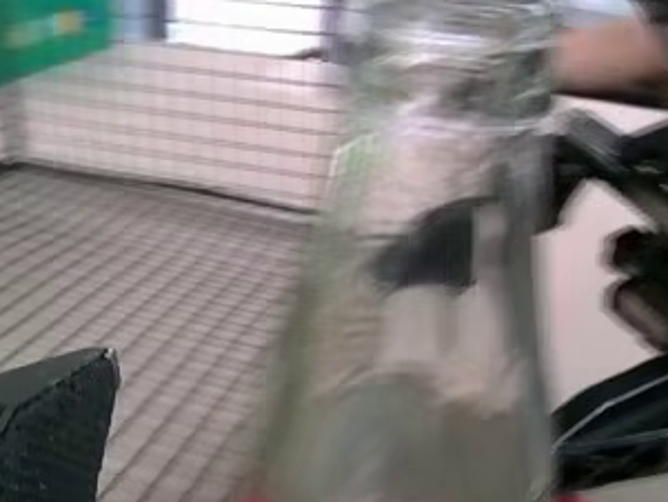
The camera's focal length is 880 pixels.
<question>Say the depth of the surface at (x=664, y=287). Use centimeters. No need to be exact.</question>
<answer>Estimated at 21 cm.</answer>
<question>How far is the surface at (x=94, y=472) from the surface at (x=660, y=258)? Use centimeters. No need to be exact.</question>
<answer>Looks like 16 cm.</answer>
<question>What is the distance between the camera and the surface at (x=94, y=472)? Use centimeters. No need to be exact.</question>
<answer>Roughly 9 cm.</answer>
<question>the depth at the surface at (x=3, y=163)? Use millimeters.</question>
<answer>511 mm.</answer>
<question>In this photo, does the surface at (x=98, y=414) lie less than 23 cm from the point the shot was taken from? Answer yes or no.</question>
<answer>Yes.</answer>
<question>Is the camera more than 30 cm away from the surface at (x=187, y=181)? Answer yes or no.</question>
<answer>Yes.</answer>
